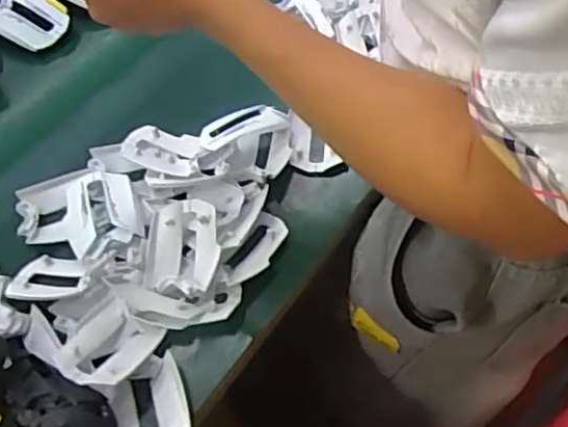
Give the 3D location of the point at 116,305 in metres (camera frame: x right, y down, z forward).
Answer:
(-0.129, 0.072, 0.544)

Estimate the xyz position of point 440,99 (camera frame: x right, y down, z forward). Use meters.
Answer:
(0.086, -0.062, 0.355)

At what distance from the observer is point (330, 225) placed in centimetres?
57.6

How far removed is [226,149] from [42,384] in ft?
0.792

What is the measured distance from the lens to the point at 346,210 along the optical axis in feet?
1.915

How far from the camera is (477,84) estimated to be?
266mm

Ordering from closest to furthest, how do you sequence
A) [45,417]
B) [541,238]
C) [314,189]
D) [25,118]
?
1. [541,238]
2. [45,417]
3. [314,189]
4. [25,118]

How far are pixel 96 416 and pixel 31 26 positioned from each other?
43.3 cm

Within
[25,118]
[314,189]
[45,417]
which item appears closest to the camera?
[45,417]

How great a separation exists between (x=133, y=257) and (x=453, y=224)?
0.289m

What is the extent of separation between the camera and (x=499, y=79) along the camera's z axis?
0.798 feet

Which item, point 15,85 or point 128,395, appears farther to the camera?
point 15,85

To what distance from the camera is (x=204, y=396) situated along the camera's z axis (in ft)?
1.658

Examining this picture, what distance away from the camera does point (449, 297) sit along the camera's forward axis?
461mm

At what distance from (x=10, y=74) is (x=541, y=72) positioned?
0.633 m

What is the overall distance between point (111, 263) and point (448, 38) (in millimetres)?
303

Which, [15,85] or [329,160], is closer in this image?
[329,160]

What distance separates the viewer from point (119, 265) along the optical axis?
52.9 centimetres

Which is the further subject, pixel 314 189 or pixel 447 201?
pixel 314 189

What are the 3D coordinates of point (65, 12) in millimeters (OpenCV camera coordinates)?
(-233, -217, 739)

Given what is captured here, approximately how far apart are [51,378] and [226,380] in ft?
0.402

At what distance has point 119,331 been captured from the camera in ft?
1.755

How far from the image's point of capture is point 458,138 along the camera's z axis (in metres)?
0.338
